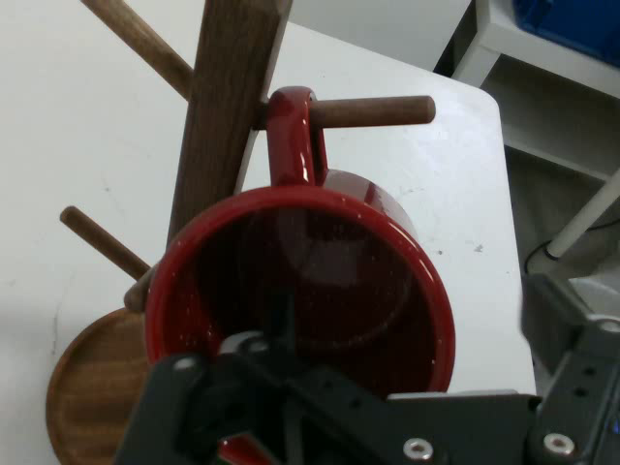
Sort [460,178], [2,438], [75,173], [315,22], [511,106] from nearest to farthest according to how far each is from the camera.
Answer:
[2,438] < [75,173] < [460,178] < [315,22] < [511,106]

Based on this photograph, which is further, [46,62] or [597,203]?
[597,203]

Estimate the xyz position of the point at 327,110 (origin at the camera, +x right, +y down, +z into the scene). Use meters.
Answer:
(0.006, -0.040, 0.196)

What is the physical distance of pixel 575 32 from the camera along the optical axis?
118.4 centimetres

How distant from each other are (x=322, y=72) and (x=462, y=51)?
0.930m

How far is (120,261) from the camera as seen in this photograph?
0.960 feet

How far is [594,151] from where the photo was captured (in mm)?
1498

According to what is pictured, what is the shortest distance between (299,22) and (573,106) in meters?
0.856

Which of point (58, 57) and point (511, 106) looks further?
point (511, 106)

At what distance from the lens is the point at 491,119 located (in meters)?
0.775

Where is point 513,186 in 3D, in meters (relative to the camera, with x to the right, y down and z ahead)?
(0.580, -0.129, 1.681)

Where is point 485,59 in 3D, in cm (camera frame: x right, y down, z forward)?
(37.1, -36.6, 125.2)

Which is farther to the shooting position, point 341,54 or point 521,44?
point 521,44

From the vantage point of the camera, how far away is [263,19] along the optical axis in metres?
0.178

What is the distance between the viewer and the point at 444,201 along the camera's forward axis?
2.117ft

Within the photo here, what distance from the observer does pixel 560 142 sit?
58.04 inches

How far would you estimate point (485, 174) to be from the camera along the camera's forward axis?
0.698 metres

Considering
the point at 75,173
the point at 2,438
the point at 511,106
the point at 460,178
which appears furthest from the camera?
the point at 511,106

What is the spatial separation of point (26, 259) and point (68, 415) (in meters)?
0.138

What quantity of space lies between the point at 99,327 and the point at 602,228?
1575 millimetres

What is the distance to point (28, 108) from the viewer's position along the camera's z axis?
0.545 m

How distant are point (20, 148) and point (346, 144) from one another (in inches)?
12.77

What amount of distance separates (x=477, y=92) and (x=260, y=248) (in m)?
0.657
